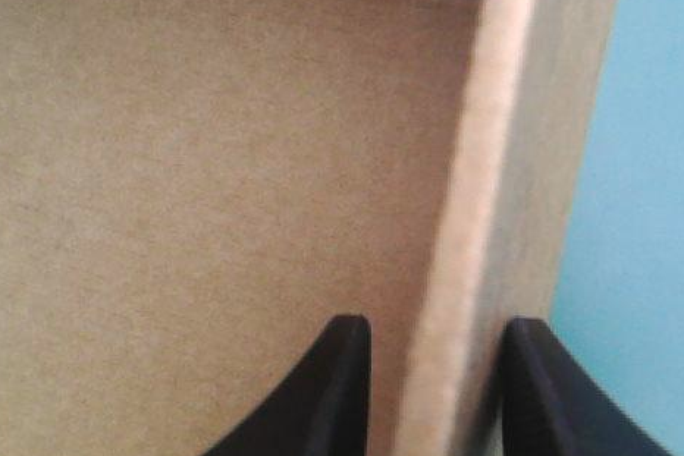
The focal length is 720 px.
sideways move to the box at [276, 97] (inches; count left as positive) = 1.5
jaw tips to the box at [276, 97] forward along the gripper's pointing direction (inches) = 2.5
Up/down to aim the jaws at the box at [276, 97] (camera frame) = up
